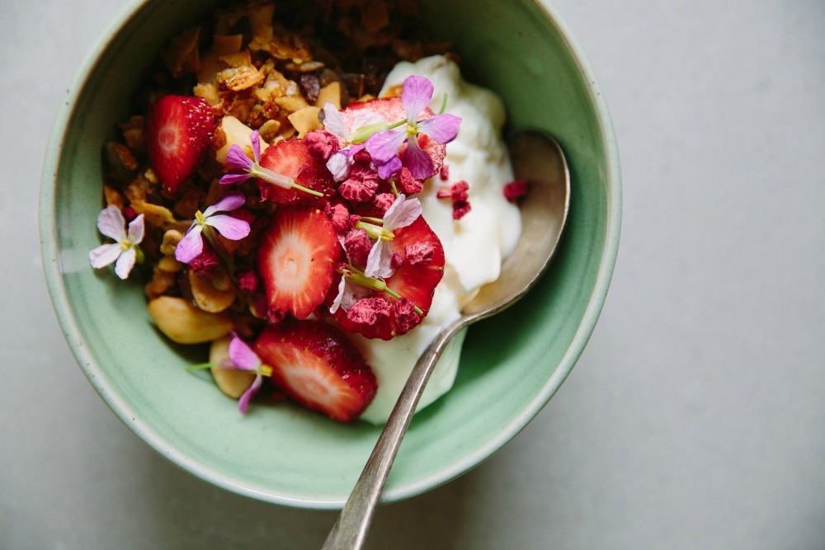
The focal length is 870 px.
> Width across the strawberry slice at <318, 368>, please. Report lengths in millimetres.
21
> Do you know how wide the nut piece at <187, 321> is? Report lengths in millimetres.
10
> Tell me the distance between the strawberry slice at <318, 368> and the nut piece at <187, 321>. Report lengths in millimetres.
36
